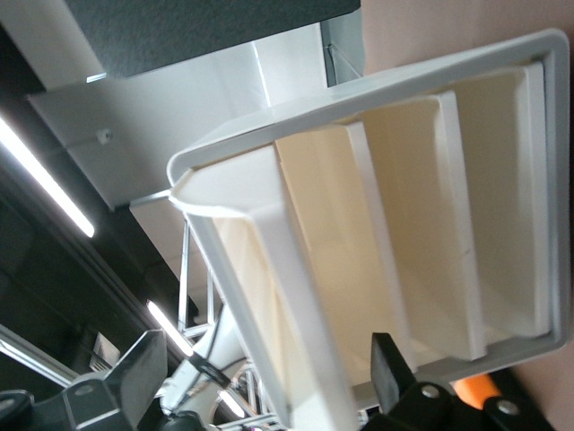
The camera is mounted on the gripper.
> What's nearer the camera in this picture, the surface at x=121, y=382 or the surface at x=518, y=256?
the surface at x=121, y=382
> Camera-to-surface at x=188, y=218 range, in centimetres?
25.5 cm
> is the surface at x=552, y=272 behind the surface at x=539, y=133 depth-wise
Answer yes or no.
yes
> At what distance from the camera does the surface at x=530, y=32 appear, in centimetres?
27.7 cm
